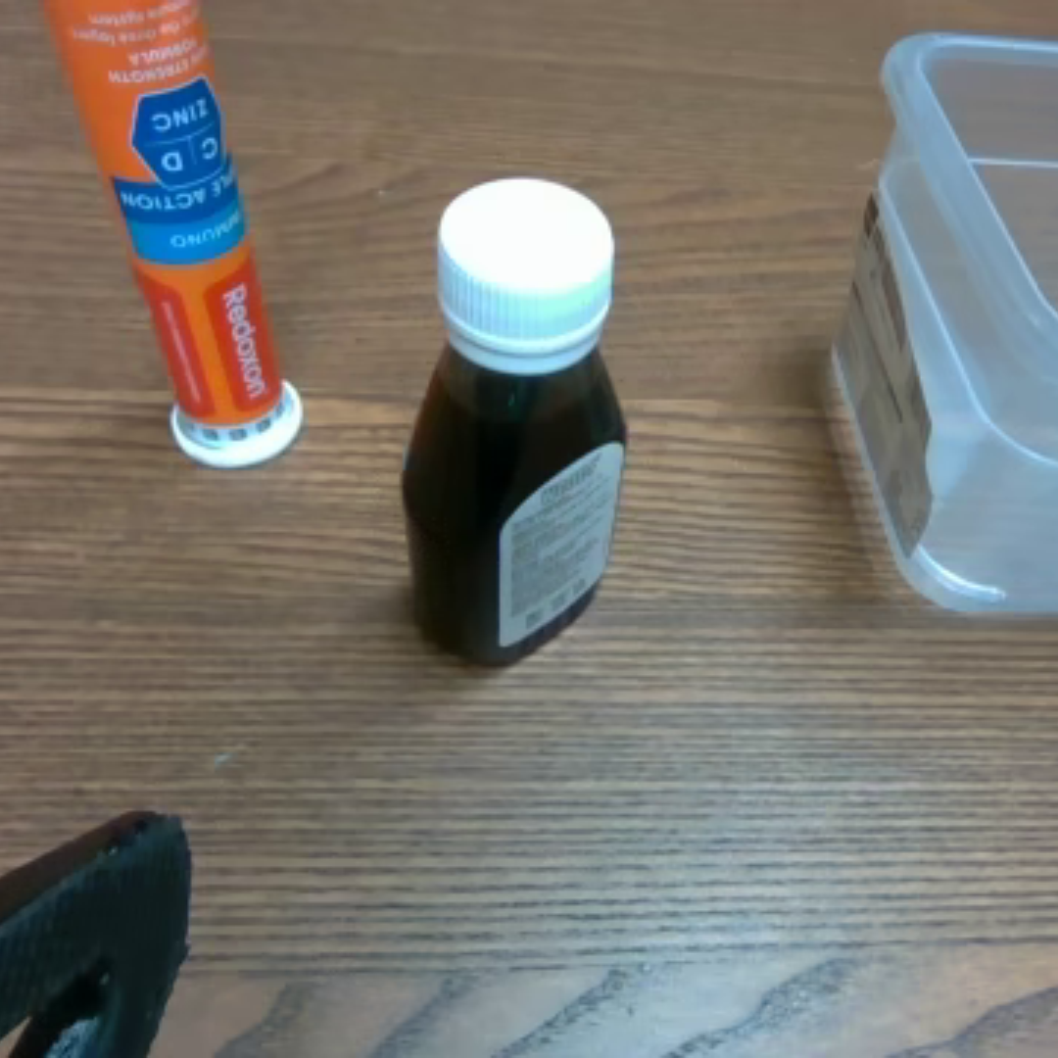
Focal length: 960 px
**how wide the white cap seen at (524, 245) is? Give it in centimetres. A rough figure will do.**
3

**How far does the white cap seen at (524, 245) sit from the orange tube seen at (183, 230)? Give it in centimetres. A rough figure will do.**
10

**From the camera's point of view, which is nearer: the orange tube or the white cap seen at (524, 245)?**
white cap

